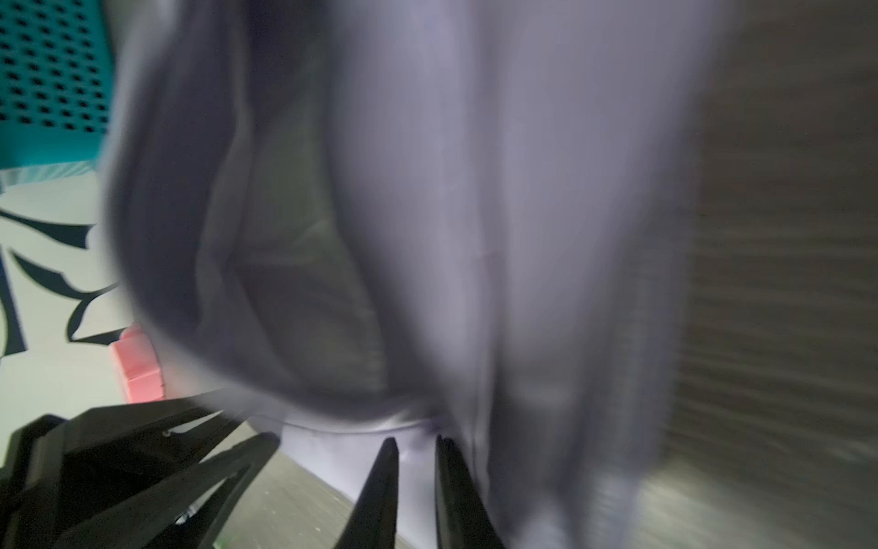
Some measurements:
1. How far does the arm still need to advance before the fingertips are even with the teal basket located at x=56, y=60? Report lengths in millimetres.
277 mm
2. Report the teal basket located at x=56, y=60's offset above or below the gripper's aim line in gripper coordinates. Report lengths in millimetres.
128 mm up
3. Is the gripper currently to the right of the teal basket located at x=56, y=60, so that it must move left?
Yep
